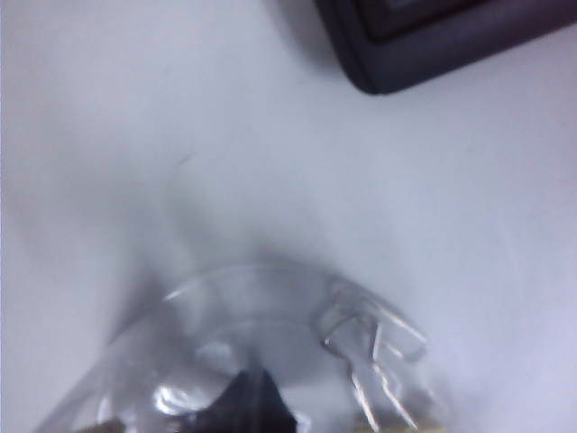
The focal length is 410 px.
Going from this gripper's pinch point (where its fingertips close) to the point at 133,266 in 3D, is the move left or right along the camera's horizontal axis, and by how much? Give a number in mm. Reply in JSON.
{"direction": "left", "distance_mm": 29}

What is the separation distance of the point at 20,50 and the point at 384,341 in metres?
0.103

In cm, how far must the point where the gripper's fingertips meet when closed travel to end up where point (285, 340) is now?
1.1

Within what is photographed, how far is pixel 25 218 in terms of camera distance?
95mm

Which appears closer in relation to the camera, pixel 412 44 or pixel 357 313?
pixel 412 44

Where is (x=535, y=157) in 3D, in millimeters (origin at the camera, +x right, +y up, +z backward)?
(50, 13, -87)

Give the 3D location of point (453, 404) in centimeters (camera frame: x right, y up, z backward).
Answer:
(3.9, -4.7, -10.2)

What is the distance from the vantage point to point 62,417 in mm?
107

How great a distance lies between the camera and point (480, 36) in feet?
0.221

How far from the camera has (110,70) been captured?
0.086 metres

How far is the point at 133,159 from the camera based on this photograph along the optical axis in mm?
90

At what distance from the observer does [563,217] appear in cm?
9.0

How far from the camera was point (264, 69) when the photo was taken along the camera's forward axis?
0.085 metres

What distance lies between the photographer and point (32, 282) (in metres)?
0.099

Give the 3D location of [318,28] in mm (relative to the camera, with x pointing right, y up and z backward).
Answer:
(4, 38, -82)

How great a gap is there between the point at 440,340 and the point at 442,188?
0.122 feet

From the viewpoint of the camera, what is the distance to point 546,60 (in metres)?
0.082

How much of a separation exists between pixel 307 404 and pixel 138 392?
0.043m

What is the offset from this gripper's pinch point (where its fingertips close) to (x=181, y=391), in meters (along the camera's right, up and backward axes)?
(-0.019, -0.006, -0.008)

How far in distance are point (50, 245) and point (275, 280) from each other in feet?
0.174

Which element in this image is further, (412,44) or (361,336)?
(361,336)

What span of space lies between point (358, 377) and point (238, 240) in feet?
0.148

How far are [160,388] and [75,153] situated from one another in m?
0.060
